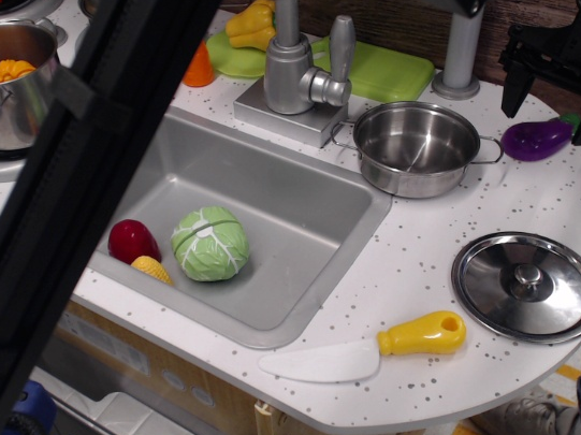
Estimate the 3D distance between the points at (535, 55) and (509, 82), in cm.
2.5
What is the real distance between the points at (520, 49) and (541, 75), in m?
0.025
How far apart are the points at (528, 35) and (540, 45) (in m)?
0.011
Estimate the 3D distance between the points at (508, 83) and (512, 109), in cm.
2.5
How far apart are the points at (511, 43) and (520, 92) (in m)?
0.037
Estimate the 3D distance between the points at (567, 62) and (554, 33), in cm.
2.9
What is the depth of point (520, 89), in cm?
47.6
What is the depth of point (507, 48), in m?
0.473
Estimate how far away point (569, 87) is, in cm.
46.3
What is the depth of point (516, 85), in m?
0.475
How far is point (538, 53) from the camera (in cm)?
47.1
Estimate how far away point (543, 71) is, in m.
0.465
